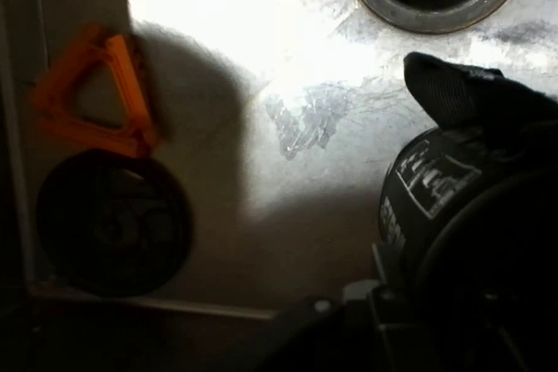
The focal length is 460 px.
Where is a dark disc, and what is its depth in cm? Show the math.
Position in the image: (114, 210)
Edge pixels: (36, 211), (191, 239)
Size in pixels = √((191 − 36)² + (239 − 211)²) = 158 px
Actual size ≈ 10.9 cm
Distance from the camera = focal length × actual size ÷ size in pixels = 460 × 10.9 ÷ 158 = 31.7 cm
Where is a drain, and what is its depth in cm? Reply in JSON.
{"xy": [420, 19], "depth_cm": 27.9}
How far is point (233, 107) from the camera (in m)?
0.30
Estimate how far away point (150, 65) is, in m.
0.30
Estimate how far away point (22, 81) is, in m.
0.30
